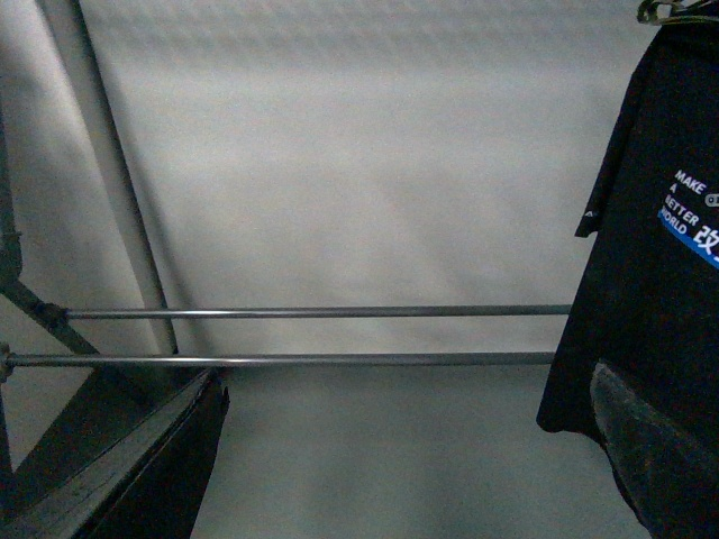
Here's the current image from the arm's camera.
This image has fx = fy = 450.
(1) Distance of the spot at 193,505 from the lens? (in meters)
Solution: 0.084 meters from the camera.
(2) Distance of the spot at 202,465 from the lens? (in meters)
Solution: 0.087 meters from the camera.
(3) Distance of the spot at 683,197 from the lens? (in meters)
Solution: 0.568 meters from the camera.
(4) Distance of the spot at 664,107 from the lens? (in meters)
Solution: 0.576 meters from the camera.
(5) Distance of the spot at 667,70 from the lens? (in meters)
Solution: 0.564 meters from the camera.
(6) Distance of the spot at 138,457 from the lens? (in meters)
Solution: 0.072 meters from the camera.
